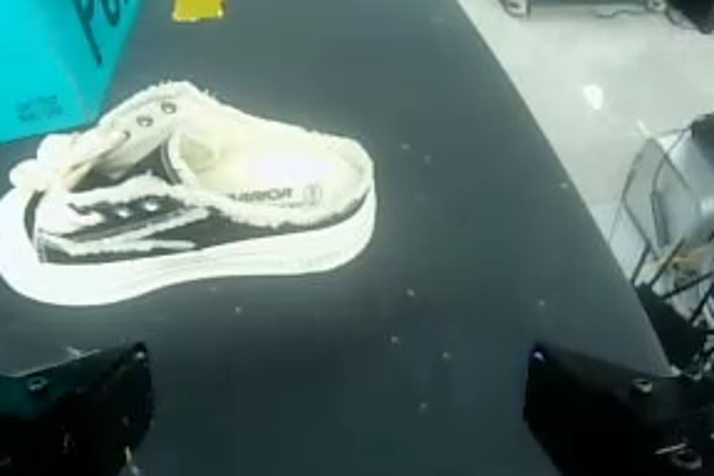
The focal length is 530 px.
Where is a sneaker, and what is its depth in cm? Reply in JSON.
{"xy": [224, 199], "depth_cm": 25.7}
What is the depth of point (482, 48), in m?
0.463
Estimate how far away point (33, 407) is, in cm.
6.9
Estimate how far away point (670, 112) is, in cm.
143.1
